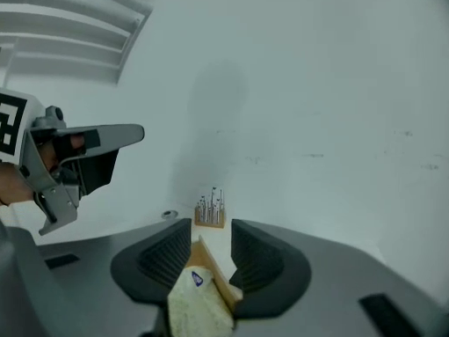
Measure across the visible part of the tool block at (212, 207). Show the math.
Actual size ~ 9.7 cm
Edge pixels: (195, 207), (224, 207)
Apparent size = 224 - 195 = 29 px
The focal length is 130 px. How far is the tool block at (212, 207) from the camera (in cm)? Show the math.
Depth = focal length * actual size / apparent size = 130 * 9.7 / 29 = 43.5 cm
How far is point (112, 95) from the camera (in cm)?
89.5
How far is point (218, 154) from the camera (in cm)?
42.9
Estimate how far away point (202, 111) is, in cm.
45.1
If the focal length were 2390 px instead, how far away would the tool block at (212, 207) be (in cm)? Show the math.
Depth = focal length * actual size / apparent size = 2390 * 9.7 / 29 = 799.4 cm
